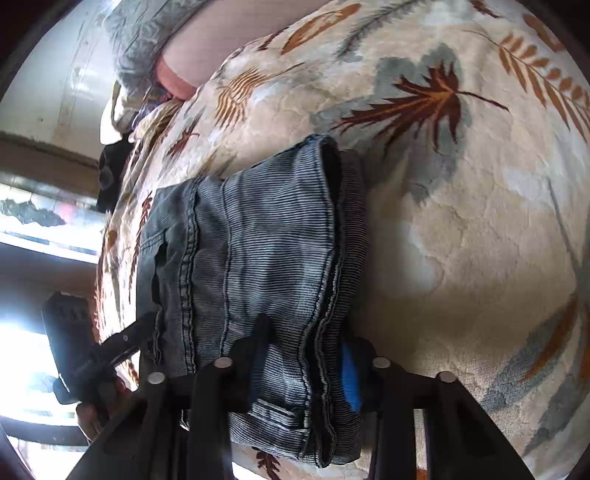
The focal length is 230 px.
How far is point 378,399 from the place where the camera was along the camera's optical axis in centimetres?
6.4

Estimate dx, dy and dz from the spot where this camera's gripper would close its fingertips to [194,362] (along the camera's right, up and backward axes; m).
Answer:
(-0.073, -0.034, -0.005)

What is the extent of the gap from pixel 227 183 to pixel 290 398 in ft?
0.422

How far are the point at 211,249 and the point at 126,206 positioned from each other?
0.554 m

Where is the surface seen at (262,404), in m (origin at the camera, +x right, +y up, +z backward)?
(-0.019, -0.073, -0.098)

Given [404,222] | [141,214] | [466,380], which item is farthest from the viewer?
[141,214]

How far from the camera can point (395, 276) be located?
111 mm

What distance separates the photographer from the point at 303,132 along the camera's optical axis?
16.5cm

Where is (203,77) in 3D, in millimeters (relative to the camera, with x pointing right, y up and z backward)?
(-247, 473, -405)

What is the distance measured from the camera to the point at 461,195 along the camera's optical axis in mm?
96

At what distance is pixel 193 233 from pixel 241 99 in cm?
21.4

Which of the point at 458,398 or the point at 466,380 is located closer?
the point at 458,398

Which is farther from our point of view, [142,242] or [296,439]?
[142,242]

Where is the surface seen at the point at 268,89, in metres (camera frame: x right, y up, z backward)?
(-0.030, 0.170, -0.177)

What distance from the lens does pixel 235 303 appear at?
0.128m

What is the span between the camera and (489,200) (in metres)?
0.086

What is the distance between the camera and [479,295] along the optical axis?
0.274 feet

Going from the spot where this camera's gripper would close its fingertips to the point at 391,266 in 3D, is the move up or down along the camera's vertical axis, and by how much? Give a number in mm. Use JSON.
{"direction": "up", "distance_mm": 33}

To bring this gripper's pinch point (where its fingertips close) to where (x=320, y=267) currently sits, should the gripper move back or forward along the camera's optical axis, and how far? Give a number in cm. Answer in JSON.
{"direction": "back", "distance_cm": 2.2}

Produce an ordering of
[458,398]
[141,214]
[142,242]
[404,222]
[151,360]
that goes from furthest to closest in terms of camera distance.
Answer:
[141,214] > [142,242] > [151,360] > [404,222] > [458,398]

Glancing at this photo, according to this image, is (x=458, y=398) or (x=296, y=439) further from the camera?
(x=296, y=439)

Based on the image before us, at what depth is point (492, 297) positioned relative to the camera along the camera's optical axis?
79 mm

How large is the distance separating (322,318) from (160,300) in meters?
0.132

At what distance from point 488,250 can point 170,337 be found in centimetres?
21.1

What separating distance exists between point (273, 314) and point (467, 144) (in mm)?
152

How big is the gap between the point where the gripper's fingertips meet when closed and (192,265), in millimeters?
83

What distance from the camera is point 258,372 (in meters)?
0.081
